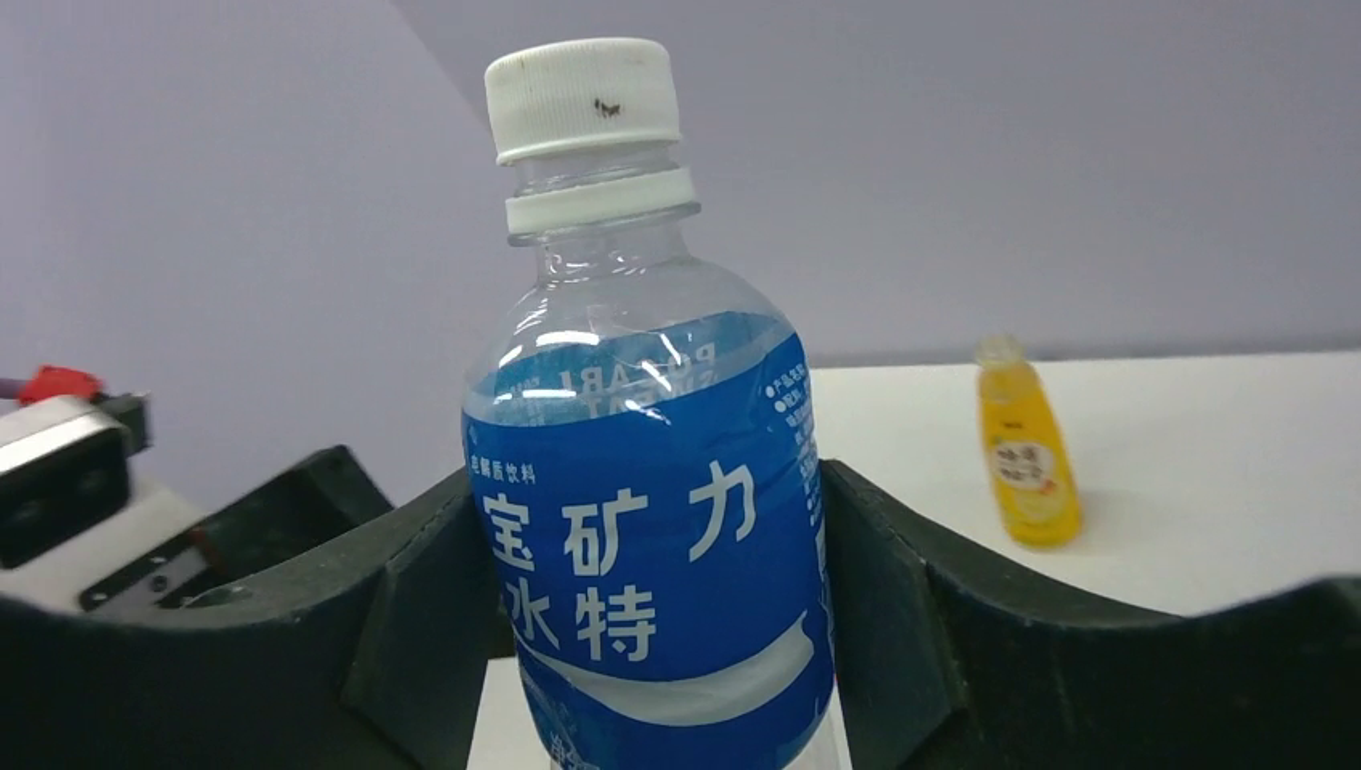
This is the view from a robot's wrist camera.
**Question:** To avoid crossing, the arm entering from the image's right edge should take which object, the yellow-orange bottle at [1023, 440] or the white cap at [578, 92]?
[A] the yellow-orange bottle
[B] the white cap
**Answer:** A

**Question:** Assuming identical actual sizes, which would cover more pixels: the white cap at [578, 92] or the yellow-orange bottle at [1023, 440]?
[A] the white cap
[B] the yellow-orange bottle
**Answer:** A

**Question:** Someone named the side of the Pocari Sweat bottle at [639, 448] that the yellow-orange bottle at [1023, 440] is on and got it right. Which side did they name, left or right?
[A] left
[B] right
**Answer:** B

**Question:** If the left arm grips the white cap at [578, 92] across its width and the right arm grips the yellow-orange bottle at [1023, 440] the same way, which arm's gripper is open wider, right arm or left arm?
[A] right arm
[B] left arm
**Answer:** A

